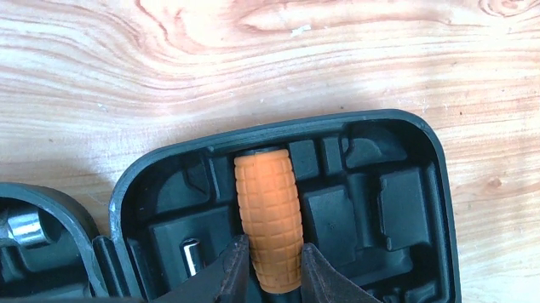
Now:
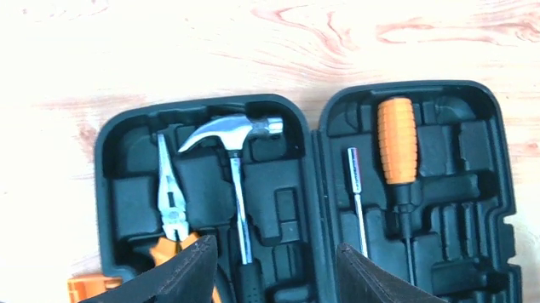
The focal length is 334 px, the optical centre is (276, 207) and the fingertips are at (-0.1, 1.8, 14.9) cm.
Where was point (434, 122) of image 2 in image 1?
[340, 170]
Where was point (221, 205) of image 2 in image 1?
out of view
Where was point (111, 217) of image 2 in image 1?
out of view
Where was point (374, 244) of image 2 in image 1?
out of view
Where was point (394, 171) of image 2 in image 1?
[268, 276]
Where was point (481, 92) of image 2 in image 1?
[412, 126]
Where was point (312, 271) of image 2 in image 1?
out of view
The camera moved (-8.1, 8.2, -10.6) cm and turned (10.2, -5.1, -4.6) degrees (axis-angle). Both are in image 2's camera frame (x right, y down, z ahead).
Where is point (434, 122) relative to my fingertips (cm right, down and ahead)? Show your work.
Match in image 1: (340, 170)
Lens distortion: small
Without the rotation = (340, 170) rotated by (-10.2, 5.1, 4.6) degrees = (372, 236)
Disparity in y = 236 - 122 = 114 px
Pixels from centre = 236 - 207 = 29 px
Depth = (focal length · move down - pixels from centre · move ahead) / disparity = (334 · 8.2 - 29 · (-10.6)) / 114 = (2738.8 - (-307.4)) / 114 = 3046.2 / 114 = 26.7 cm
Right of the camera = (x - centre x) · depth / focal length = (434 - 276) · 26.7 / 334 = 12.6 cm
Down from the camera = (y - centre y) · depth / focal length = (122 - 207) · 26.7 / 334 = -6.8 cm
Offset = (right, down, depth) - fingertips = (12.6, -6.8, 26.7) - (-0.1, 1.8, 14.9) = (12.7, -8.6, 11.8) cm
Between the fingers? no
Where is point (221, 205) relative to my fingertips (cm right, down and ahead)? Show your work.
Match in image 1: out of view, so can't triangulate
Estimated depth ≈ 23.2 cm
Right of the camera = (x - centre x) · depth / focal length = (221 - 276) · 23.2 / 334 = -3.8 cm
Down from the camera = (y - centre y) · depth / focal length = (205 - 207) · 23.2 / 334 = -0.1 cm
Offset = (right, down, depth) - fingertips = (-3.8, -0.1, 23.2) - (-0.1, 1.8, 14.9) = (-3.7, -1.9, 8.3) cm
Between the fingers? no
